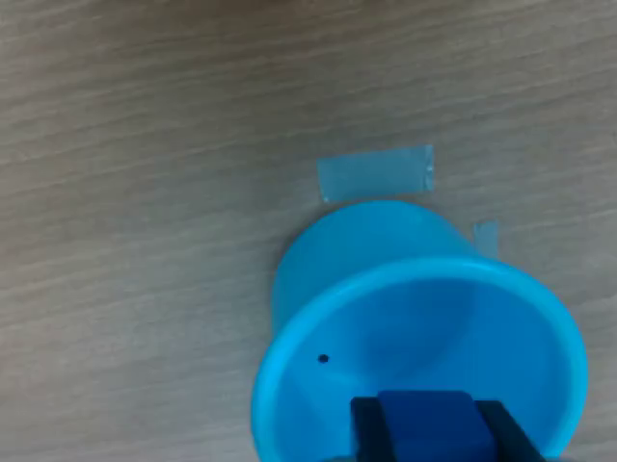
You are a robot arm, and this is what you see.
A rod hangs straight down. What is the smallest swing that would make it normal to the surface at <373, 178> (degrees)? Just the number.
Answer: 1
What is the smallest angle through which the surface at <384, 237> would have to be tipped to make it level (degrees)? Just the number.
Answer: 82
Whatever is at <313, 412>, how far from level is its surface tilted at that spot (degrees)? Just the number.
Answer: 88
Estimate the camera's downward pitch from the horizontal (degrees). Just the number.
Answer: 67
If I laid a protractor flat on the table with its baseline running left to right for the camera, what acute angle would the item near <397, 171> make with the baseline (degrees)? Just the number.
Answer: 5
